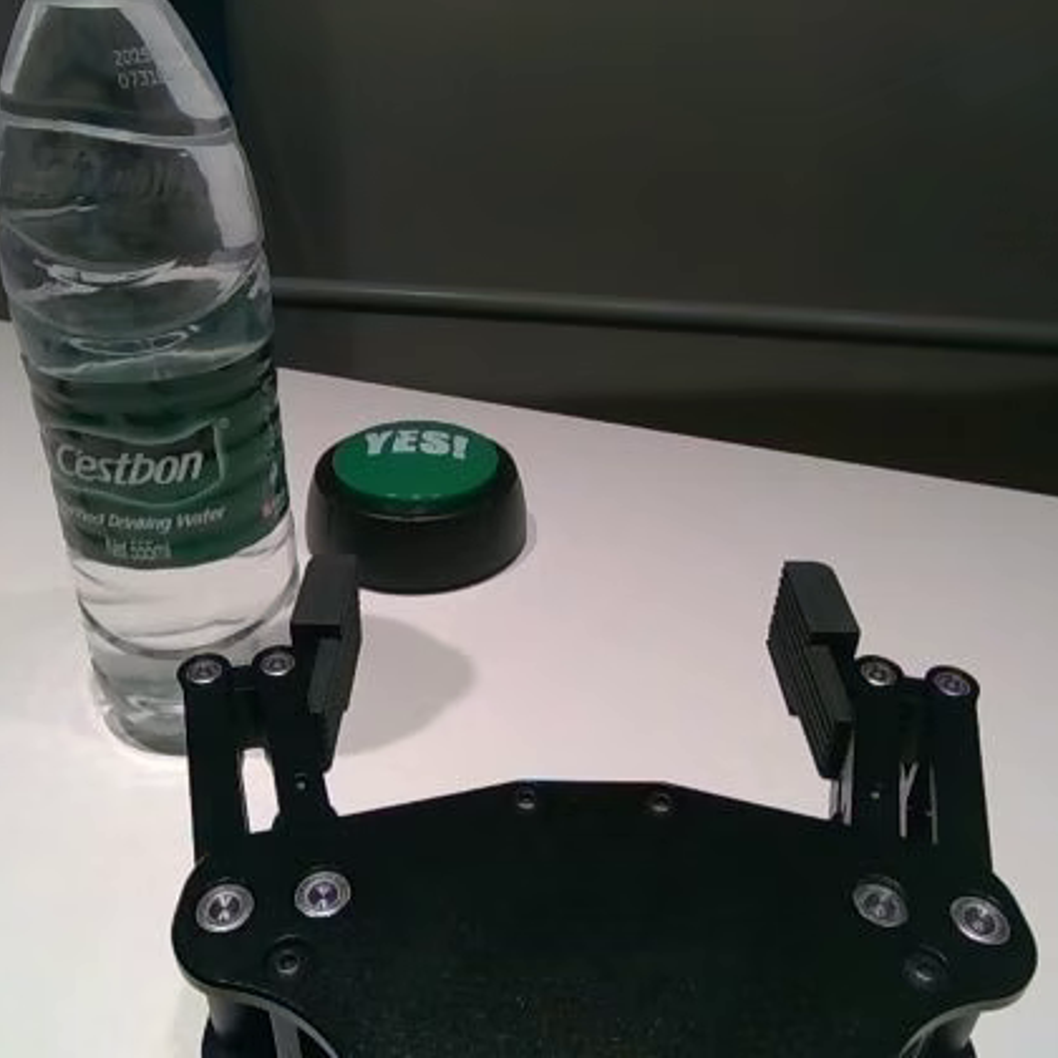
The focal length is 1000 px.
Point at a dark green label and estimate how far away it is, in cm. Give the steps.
Location: (162, 467)
Endpoints: (52, 472), (280, 452)
Apparent size = sqrt((280 - 52)^2 + (472 - 452)^2) = 229 px
True size: about 5.7 cm
Depth = focal length * true size / apparent size = 1000 * 5.7 / 229 = 24.9 cm
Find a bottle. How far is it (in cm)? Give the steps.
Location: (124, 195)
Endpoints: (13, 317), (265, 267)
Apparent size = sqrt((265 - 13)^2 + (317 - 267)^2) = 257 px
True size: about 5.9 cm
Depth = focal length * true size / apparent size = 1000 * 5.9 / 257 = 23.0 cm
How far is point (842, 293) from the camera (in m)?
0.898
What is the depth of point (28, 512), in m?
0.415
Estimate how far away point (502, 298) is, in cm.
78.8
